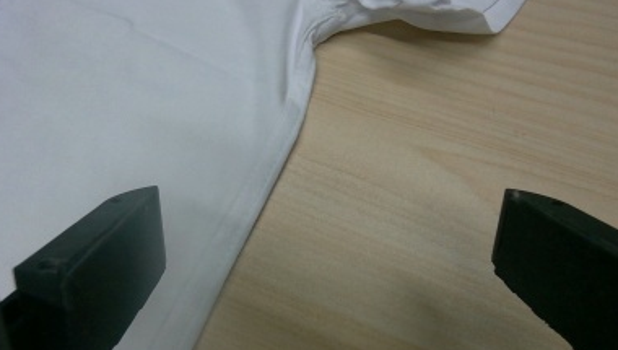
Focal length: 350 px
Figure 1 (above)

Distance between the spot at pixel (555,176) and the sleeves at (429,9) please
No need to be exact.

~87 millimeters.

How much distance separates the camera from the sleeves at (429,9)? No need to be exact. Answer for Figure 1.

~158 millimeters.

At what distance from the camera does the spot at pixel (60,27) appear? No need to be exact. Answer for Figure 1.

~163 millimeters.

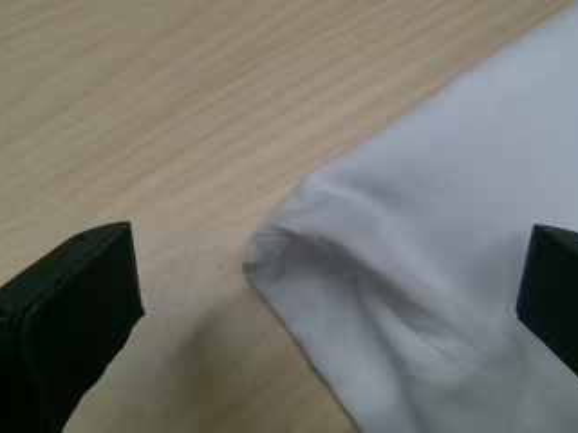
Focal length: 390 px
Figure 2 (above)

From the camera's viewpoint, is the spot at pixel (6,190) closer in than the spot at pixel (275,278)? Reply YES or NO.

NO.

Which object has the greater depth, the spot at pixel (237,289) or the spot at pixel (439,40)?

The spot at pixel (439,40).

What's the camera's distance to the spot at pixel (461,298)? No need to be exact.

~91 millimeters.

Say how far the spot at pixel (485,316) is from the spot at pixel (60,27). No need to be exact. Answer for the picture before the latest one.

~216 millimeters.

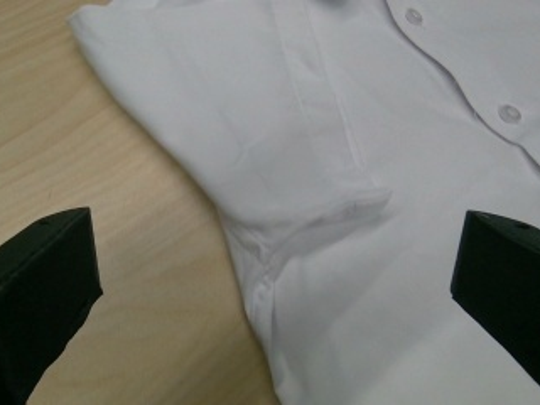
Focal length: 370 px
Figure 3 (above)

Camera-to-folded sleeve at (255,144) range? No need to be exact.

~174 millimeters.

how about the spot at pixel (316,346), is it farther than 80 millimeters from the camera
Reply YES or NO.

YES.

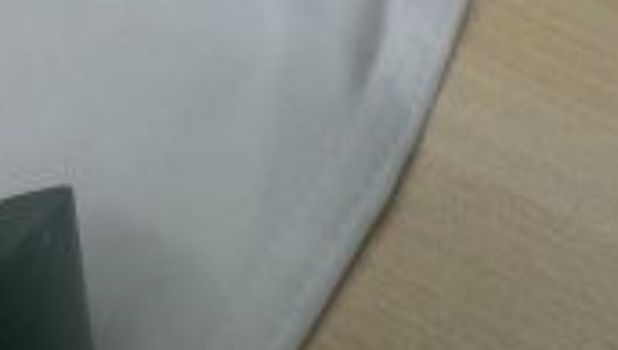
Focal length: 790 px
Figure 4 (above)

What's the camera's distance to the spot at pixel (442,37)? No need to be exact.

~116 millimeters.

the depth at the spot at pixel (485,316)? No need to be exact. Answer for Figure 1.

~115 millimeters.

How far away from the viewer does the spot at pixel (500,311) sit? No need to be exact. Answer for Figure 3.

~77 millimeters.

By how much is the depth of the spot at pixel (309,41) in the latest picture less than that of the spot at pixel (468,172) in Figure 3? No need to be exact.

60 millimeters.

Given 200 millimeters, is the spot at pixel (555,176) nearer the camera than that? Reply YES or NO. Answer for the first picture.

YES.

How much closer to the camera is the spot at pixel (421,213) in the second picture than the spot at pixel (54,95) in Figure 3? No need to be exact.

74 millimeters.

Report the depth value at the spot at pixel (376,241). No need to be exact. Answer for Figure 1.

~125 millimeters.

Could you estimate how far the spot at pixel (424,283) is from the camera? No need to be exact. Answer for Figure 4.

~101 millimeters.

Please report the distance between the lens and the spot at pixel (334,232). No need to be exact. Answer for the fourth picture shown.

~105 millimeters.

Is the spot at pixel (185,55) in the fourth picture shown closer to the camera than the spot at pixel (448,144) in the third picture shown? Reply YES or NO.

YES.

